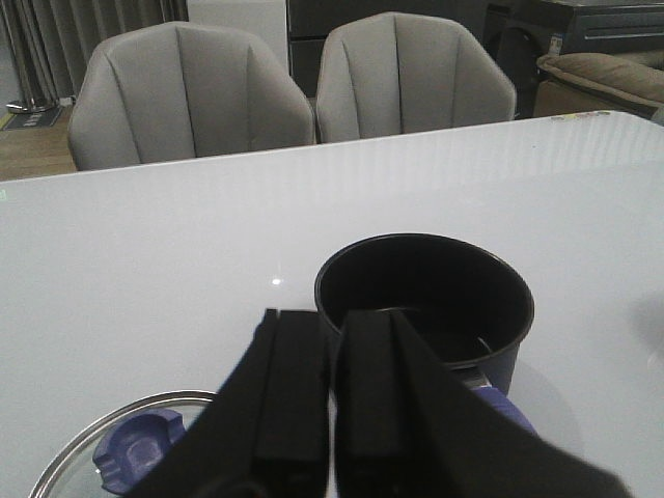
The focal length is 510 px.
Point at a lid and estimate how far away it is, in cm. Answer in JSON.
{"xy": [121, 445], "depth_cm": 33.3}
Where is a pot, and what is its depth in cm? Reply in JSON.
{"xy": [425, 301], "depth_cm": 51.1}
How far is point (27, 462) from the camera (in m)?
0.39
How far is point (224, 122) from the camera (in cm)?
109.4
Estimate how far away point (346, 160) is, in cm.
88.7
